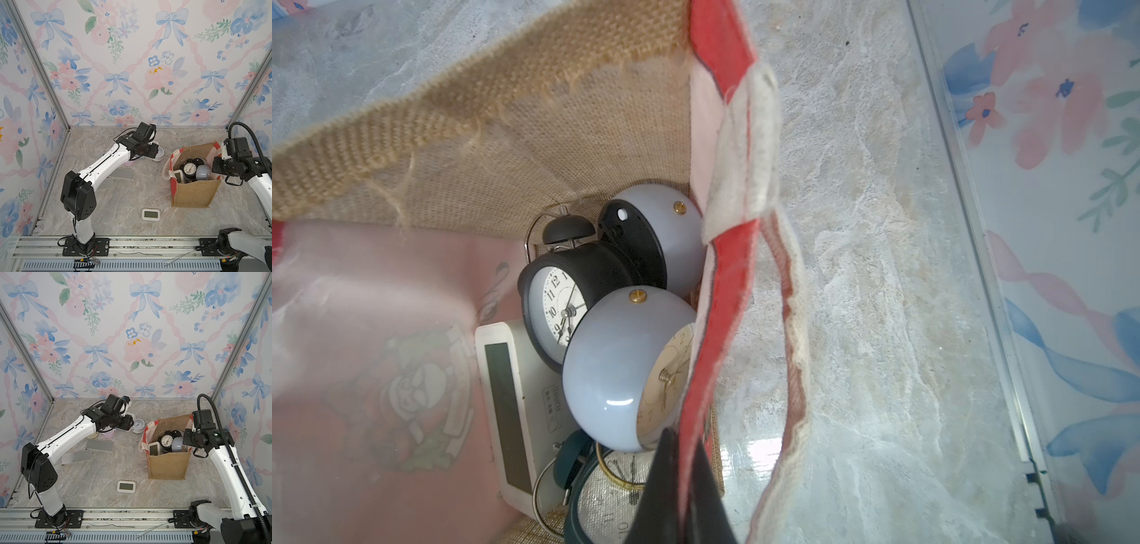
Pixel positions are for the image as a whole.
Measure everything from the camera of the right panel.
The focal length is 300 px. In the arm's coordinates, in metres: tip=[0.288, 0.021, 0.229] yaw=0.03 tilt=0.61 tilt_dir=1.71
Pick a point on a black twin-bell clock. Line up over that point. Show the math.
Black twin-bell clock: at (562, 286)
Going straight down, the gripper lands at: (709, 356)
Gap right in the image ≈ -0.097 m
Gap up in the image ≈ 0.057 m
Image right, in the arm's axes = (cos(yaw), sin(yaw)) = (cos(0.03), sin(0.03)) = (1.000, 0.030)
Image up, in the arm's axes = (-sin(yaw), cos(yaw)) = (-0.030, 1.000)
Move = gap right × image right + gap up × image up = -0.097 × (1.000, 0.030) + 0.057 × (-0.030, 1.000) = (-0.099, 0.054) m
New position = tip + move = (0.288, 0.021) + (-0.099, 0.054) = (0.189, 0.075) m
Distance to move = √((-0.099)² + 0.054²) = 0.113 m
Lined up already (within 0.02 m)? 0.113 ≥ 0.02, so no
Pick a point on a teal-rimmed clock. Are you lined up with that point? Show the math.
Teal-rimmed clock: at (610, 499)
Going straight down, the gripper lands at: (709, 356)
Gap right in the image ≈ -0.066 m
Gap up in the image ≈ -0.079 m
Image right, in the arm's axes = (cos(yaw), sin(yaw)) = (cos(0.03), sin(0.03)) = (1.000, 0.030)
Image up, in the arm's axes = (-sin(yaw), cos(yaw)) = (-0.030, 1.000)
Move = gap right × image right + gap up × image up = -0.066 × (1.000, 0.030) + (-0.079) × (-0.030, 1.000) = (-0.064, -0.081) m
New position = tip + move = (0.288, 0.021) + (-0.064, -0.081) = (0.224, -0.060) m
Distance to move = √((-0.064)² + (-0.081)²) = 0.103 m
Lined up (within 0.02 m)? 0.103 ≥ 0.02, so no
